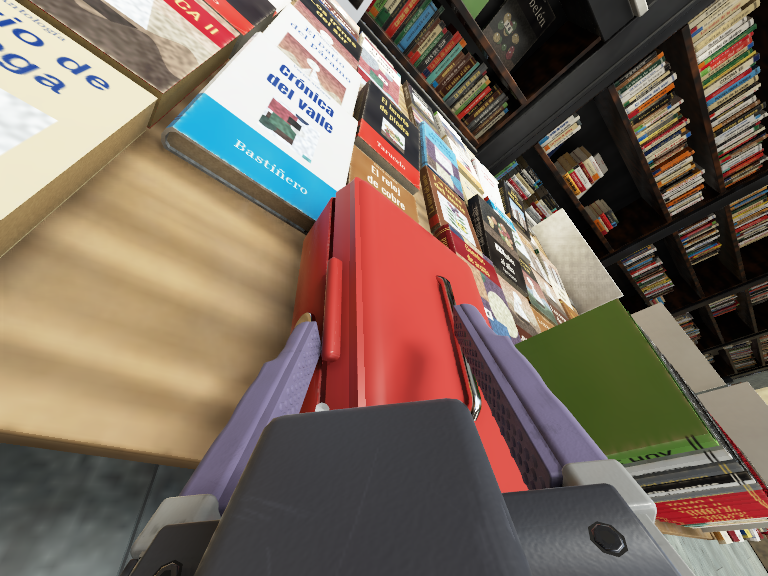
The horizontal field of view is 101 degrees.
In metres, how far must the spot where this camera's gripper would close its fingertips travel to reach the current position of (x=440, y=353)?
0.05

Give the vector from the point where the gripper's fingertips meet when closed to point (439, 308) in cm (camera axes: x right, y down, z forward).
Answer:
(3.8, -0.6, 5.9)

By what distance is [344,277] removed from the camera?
191 millimetres

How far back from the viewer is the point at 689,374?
0.96m

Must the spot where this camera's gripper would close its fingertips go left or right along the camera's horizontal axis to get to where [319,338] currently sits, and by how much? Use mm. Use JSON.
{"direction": "left", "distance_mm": 35}

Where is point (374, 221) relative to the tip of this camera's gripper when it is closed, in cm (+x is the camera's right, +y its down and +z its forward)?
(-0.8, -6.7, 5.5)

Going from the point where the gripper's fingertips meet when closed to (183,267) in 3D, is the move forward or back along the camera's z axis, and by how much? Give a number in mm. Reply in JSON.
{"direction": "forward", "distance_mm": 32}

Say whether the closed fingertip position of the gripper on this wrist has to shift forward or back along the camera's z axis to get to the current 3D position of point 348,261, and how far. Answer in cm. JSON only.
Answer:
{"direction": "forward", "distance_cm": 3.0}

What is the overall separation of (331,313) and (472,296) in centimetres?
16.0

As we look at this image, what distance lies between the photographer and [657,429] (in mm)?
236

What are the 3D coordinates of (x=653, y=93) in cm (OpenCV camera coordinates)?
(134.9, -97.3, 159.2)

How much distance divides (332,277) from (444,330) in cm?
8.4

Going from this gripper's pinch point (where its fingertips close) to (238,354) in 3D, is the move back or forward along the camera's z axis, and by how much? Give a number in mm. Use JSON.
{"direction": "forward", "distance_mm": 28}

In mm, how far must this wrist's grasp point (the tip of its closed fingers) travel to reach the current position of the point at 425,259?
102

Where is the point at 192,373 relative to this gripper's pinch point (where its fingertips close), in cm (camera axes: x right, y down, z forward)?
(-10.5, 2.6, 0.5)

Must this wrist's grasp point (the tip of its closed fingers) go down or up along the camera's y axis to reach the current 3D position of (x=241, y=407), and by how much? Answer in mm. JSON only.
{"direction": "down", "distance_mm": 18}

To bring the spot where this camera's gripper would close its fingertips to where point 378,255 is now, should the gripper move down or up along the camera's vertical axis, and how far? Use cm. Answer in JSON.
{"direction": "up", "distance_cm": 4.1}

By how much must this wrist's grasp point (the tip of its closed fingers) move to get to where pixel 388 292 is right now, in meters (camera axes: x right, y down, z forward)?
(0.002, -0.018, 0.020)

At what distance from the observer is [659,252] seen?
2.93 m

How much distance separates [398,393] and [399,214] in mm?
158
